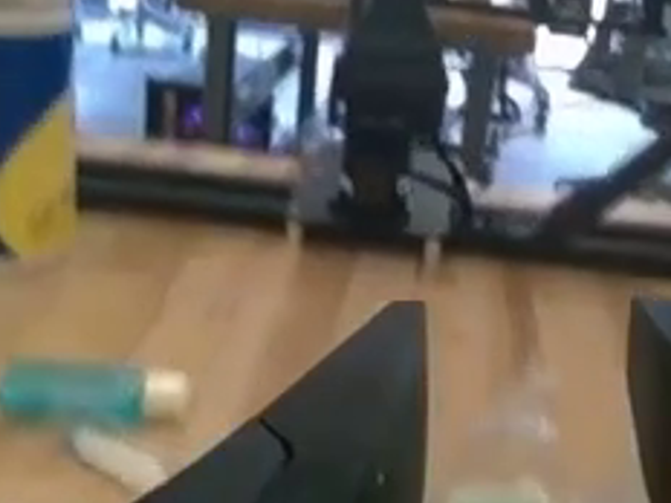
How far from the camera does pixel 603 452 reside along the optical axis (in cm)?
49.6

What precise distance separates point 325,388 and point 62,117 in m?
0.577

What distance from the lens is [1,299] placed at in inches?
24.06

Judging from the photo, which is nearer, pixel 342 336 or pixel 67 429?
pixel 67 429

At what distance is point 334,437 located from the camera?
0.073m

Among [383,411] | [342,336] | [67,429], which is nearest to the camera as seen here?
[383,411]

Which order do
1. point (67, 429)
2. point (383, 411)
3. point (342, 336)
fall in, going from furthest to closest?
point (342, 336)
point (67, 429)
point (383, 411)

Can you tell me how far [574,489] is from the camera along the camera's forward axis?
46.5 centimetres

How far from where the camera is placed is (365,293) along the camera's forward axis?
2.155 ft

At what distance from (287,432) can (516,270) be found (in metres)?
0.657

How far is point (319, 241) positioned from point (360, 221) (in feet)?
0.114

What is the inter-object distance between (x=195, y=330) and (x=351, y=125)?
0.706 feet

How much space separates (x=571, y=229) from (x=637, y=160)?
0.076 metres

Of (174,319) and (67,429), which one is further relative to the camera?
(174,319)

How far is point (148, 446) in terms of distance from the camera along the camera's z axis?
481 mm

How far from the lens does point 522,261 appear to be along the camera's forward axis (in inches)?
28.61

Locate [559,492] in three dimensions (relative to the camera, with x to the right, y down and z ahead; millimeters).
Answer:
(111, 118, 462)

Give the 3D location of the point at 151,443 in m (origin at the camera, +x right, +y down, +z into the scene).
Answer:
(-0.087, 0.093, 0.484)

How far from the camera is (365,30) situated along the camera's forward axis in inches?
26.50

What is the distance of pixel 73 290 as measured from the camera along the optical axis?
626 millimetres

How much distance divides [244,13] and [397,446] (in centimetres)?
196.8

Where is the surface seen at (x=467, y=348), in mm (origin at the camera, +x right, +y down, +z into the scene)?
(84, 60, 591)
